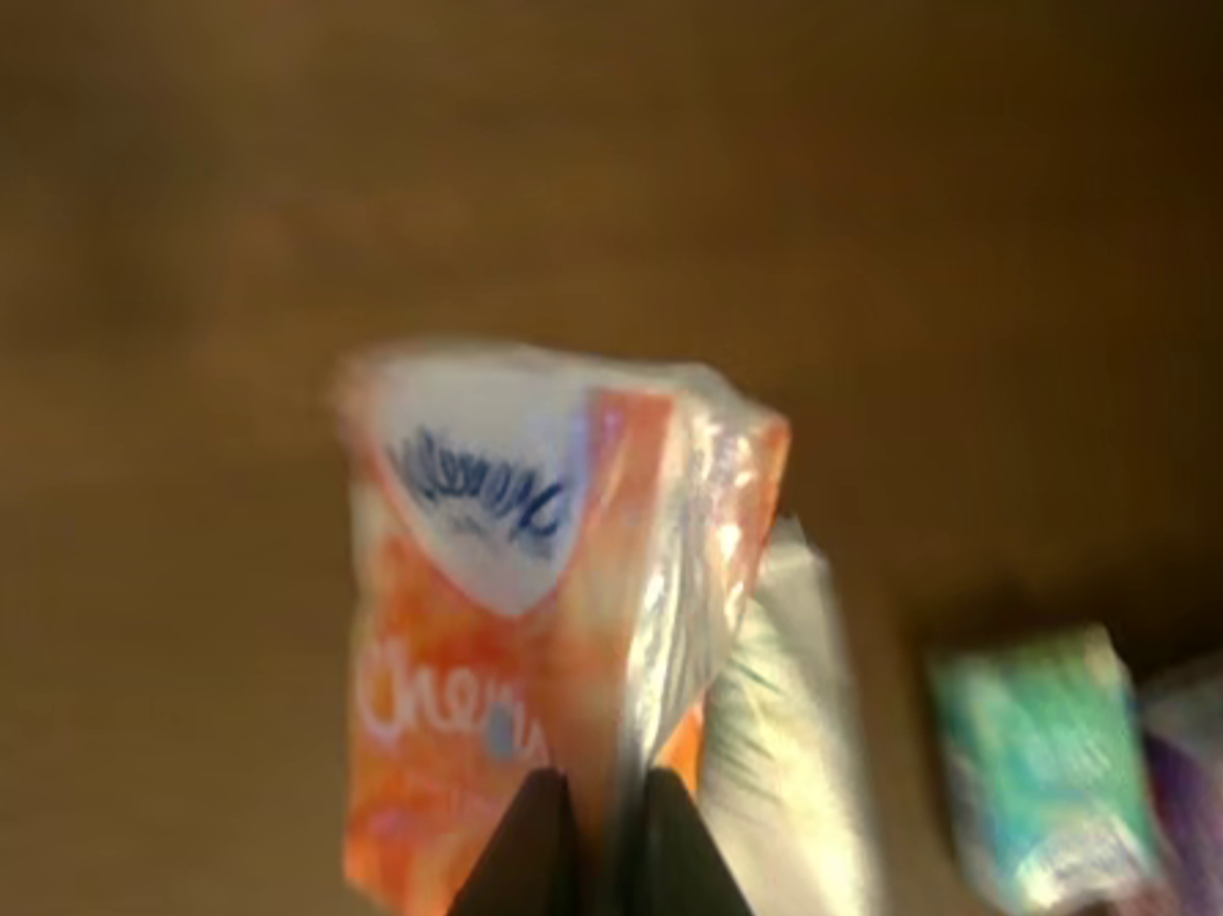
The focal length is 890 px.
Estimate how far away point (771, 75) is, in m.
0.311
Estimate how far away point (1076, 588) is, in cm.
32.1
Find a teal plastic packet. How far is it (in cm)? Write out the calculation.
Position in the image: (1043, 750)
Endpoints: (953, 792), (1142, 760)
Size in the image = sqrt((1142 - 953)^2 + (792 - 760)^2) = 192 px
Real size ≈ 6.5 cm
Depth = focal length * real size / size in the image = 890 * 6.5 / 192 = 30.1 cm
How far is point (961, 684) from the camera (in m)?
0.294
